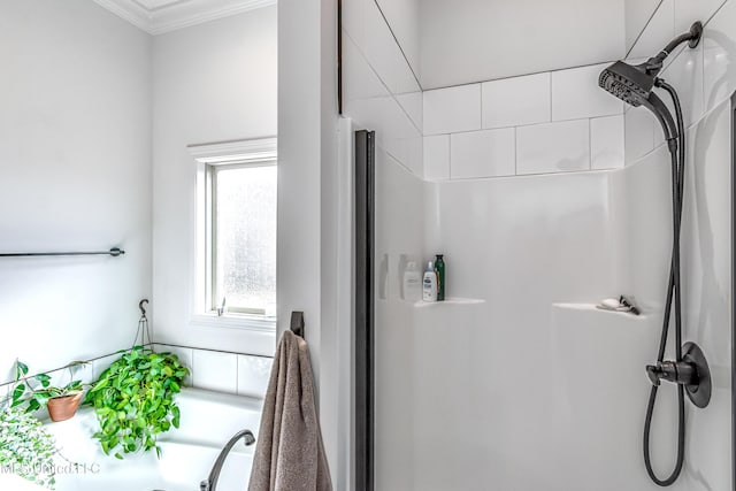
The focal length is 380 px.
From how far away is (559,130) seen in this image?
1383 mm

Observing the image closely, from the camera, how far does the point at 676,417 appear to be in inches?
38.3

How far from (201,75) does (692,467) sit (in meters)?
2.47

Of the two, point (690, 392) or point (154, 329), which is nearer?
point (690, 392)

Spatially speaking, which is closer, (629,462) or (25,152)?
(629,462)

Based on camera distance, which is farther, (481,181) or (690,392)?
(481,181)

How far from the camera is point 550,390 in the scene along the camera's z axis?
1.33 m

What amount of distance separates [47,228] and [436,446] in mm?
1894

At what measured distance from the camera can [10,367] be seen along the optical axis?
158cm

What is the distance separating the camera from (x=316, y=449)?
70cm

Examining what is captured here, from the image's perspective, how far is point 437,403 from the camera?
1436 millimetres

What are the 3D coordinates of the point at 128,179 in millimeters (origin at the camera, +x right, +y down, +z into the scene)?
(-1286, -352, 2062)

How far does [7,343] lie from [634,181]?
94.7 inches

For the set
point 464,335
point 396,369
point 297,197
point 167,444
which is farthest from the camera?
point 167,444

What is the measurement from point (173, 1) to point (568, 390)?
99.6 inches

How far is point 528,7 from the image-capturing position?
1426 millimetres

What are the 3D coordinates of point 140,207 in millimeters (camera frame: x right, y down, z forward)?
(-1260, -211, 2133)

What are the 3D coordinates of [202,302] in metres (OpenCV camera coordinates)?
(-0.90, 0.31, 2.10)

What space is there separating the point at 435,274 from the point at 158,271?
5.34 ft

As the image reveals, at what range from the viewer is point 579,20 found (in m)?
1.37

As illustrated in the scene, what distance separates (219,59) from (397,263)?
1.61 meters

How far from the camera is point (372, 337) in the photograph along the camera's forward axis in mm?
907

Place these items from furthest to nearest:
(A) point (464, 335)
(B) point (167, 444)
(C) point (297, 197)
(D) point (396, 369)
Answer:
1. (B) point (167, 444)
2. (A) point (464, 335)
3. (D) point (396, 369)
4. (C) point (297, 197)
